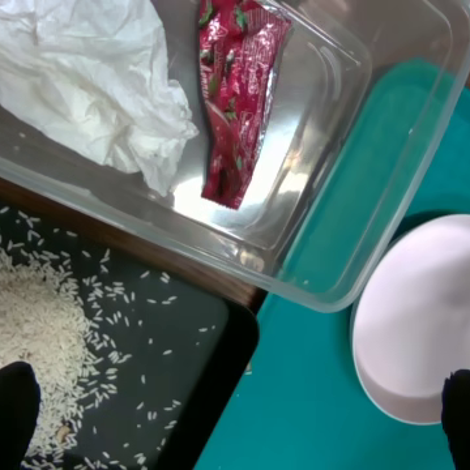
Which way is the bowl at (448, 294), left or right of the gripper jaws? Right.
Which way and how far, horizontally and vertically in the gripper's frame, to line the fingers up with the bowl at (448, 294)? 7.3 inches right, 5.6 inches down.
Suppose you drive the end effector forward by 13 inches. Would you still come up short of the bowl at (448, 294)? No.
